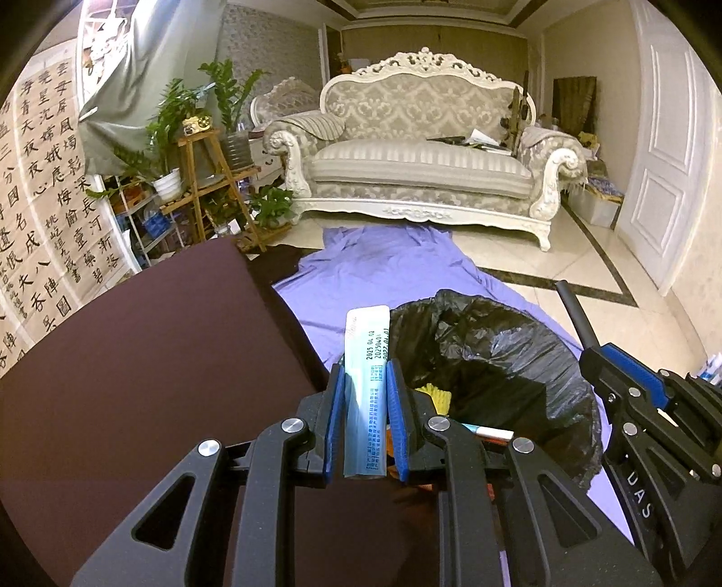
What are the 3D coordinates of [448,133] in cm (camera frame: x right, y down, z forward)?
(58.3, -119.3, 160.3)

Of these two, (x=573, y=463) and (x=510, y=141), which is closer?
(x=573, y=463)

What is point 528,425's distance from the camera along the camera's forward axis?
25.1 cm

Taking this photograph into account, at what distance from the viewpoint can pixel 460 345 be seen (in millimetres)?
316

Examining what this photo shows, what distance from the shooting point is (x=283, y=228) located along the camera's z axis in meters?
1.536

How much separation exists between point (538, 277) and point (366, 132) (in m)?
1.515

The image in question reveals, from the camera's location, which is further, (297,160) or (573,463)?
(297,160)

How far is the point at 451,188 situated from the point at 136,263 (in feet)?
5.329

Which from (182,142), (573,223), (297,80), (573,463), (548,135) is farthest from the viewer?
(297,80)

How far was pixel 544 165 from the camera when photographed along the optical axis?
1091mm

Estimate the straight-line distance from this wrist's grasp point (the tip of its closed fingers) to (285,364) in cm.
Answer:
7.1

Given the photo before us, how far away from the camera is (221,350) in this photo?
0.615 ft

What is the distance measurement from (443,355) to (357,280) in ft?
3.087

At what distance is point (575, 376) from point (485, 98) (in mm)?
2012

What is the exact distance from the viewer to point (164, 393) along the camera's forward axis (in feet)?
0.514

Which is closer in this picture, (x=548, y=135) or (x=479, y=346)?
(x=479, y=346)

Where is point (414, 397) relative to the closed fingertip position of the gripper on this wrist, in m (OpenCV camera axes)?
(0.017, -0.002, -0.038)

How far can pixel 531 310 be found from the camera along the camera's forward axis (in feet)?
3.359

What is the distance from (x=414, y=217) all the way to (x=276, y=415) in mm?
1503

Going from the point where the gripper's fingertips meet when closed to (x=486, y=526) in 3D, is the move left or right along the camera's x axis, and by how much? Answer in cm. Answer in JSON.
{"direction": "right", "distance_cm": 2.5}

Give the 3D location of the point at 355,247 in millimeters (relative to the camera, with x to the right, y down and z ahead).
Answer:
(-50, -304, 1450)

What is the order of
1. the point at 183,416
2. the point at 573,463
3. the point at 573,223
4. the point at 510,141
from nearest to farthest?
the point at 183,416 → the point at 573,463 → the point at 510,141 → the point at 573,223

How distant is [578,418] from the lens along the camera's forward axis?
0.200 m

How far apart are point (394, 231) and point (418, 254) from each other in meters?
0.270

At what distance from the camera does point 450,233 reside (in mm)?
1510

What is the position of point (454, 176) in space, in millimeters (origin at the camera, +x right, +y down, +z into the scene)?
(459, -656, 1264)

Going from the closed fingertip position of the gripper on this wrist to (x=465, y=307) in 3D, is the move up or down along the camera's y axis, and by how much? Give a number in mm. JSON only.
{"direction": "up", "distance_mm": 32}
